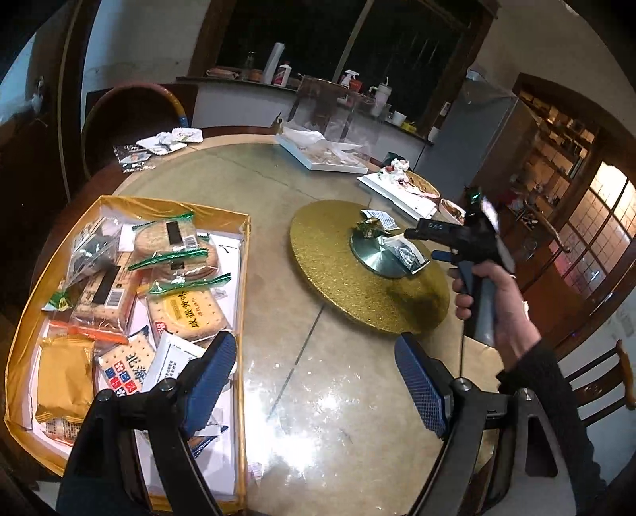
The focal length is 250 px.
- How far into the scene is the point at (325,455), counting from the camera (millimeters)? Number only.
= 195
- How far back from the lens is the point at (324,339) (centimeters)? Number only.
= 29.5
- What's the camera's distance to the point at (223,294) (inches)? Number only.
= 9.7
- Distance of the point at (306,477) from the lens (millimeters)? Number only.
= 173
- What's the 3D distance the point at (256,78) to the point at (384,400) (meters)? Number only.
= 1.615
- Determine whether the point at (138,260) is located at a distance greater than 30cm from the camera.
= no
